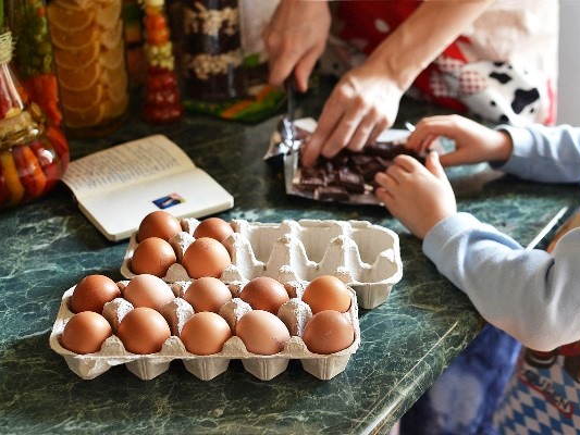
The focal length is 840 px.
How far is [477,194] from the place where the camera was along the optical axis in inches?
58.5

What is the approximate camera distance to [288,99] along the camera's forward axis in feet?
5.52

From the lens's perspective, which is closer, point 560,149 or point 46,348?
point 46,348

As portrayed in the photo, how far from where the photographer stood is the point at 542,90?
66.8 inches

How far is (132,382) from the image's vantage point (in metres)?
1.04

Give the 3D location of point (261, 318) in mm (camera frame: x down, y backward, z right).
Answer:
(121, -1013, -34)

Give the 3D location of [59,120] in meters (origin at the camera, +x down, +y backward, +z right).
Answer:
(-0.17, -1.51, -0.41)

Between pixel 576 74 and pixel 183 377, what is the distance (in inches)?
57.2

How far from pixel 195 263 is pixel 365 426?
330 millimetres

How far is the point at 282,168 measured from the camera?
153 cm

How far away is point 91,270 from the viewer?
1258 millimetres

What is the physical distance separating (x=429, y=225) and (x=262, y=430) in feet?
1.55

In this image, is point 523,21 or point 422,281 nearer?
point 422,281

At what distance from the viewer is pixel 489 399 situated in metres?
1.49

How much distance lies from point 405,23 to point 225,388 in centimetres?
85

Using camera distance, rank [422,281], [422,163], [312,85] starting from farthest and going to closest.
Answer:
[312,85], [422,163], [422,281]

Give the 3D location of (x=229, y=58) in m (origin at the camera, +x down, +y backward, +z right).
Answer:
(-0.33, -1.75, -0.13)

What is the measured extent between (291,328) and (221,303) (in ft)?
0.32

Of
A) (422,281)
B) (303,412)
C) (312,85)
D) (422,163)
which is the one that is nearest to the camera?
(303,412)

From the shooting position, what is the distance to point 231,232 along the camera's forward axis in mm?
1232

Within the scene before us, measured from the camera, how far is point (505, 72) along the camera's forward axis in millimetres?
1684

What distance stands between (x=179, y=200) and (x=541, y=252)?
600mm

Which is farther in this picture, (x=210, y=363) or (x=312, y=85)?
(x=312, y=85)
